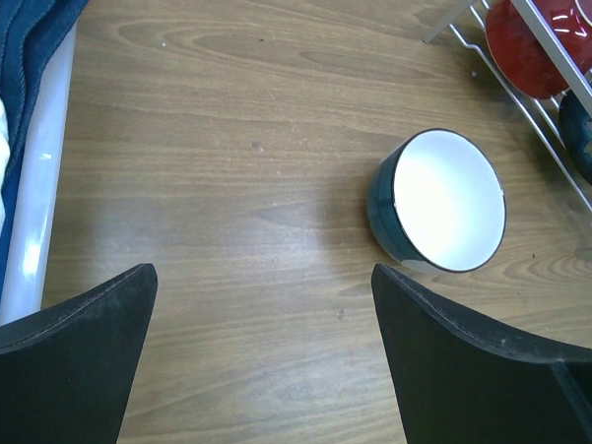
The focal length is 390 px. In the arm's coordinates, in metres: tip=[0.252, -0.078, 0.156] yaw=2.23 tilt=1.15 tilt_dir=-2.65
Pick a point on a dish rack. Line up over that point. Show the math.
Dish rack: pixel (540, 112)
Going straight down, the gripper lands at: (203, 296)
Gap right in the image ~ 0.331 m
Gap up in the image ~ 0.191 m
Image right, in the arm's axes = (cos(yaw), sin(yaw)) = (cos(2.23), sin(2.23)) = (-0.612, 0.790)
Image up, in the arm's axes = (-sin(yaw), cos(yaw)) = (-0.790, -0.612)
Move = gap right * image right + gap up * image up = 0.331 * (-0.612, 0.790) + 0.191 * (-0.790, -0.612) = (-0.353, 0.145) m
Goal = tip + move = (0.252, -0.078) + (-0.353, 0.145) = (-0.101, 0.067) m
Length of the move = sqrt((-0.353)**2 + 0.145**2) = 0.382 m
Lined up already (within 0.02 m)? 0.382 >= 0.02, so no
